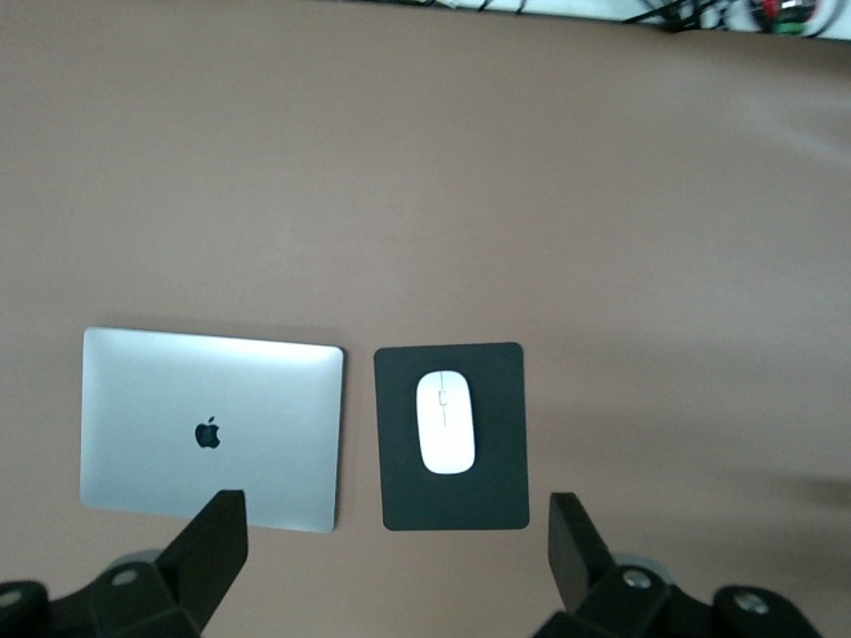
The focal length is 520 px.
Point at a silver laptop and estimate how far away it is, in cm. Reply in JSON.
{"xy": [193, 415], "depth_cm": 58.3}
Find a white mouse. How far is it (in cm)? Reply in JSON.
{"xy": [444, 411], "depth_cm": 54.9}
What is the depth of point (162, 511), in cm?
59.4
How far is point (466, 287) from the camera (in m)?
0.566
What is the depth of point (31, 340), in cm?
60.3
